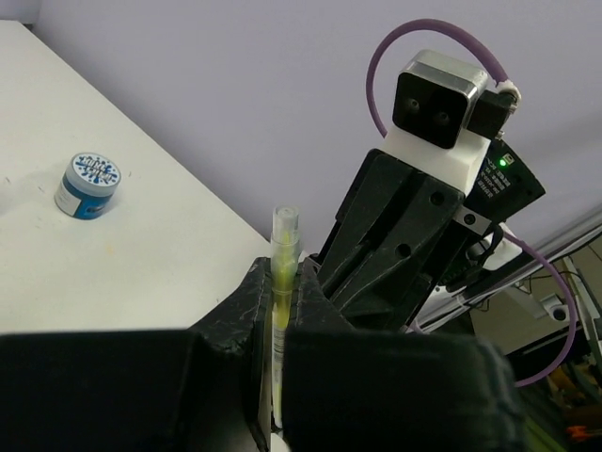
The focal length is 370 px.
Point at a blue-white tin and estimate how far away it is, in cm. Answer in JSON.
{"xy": [90, 181], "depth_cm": 47.4}
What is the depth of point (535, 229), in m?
0.667
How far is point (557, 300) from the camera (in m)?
0.784
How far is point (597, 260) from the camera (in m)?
2.709
